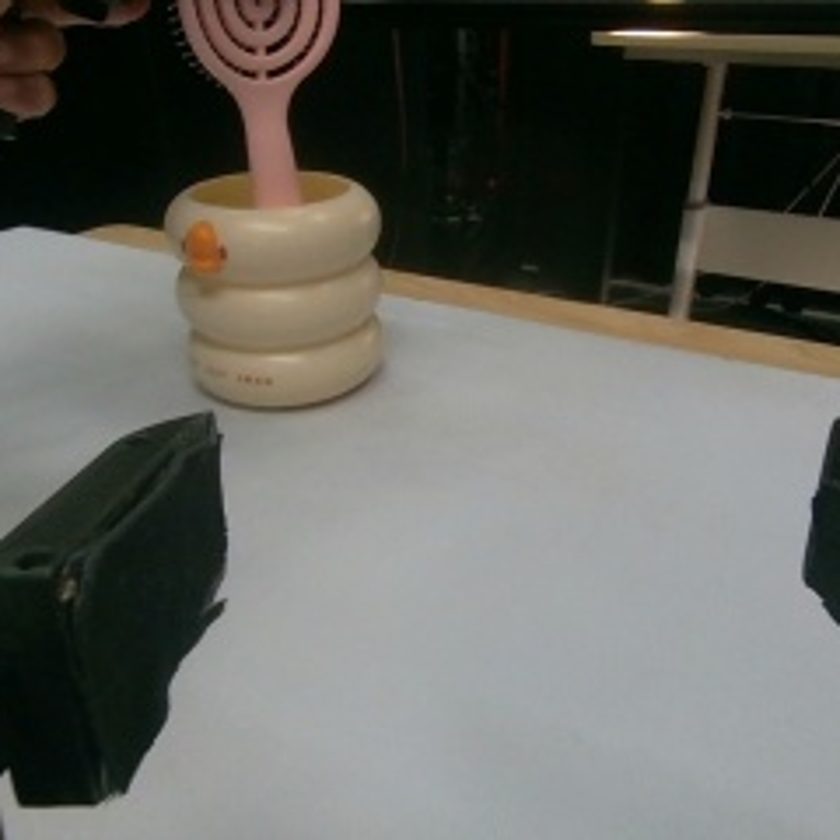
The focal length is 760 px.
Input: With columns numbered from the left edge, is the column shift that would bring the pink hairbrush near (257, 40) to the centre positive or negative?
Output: positive
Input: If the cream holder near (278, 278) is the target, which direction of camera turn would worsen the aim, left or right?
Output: right
